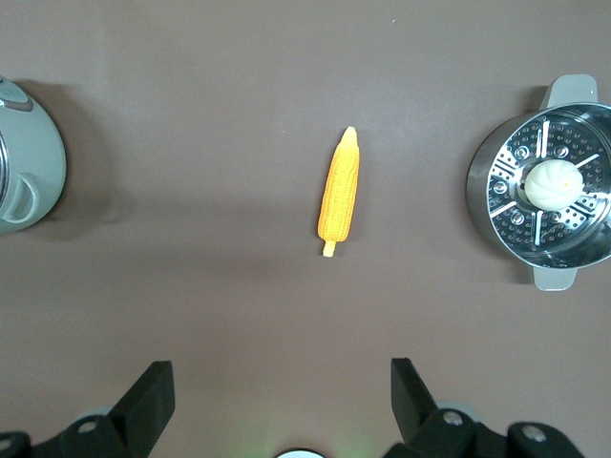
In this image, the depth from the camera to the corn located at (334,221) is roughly 57.4 centimetres.
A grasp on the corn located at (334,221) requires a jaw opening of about 4.5 centimetres.
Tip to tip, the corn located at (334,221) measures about 20.7 centimetres.
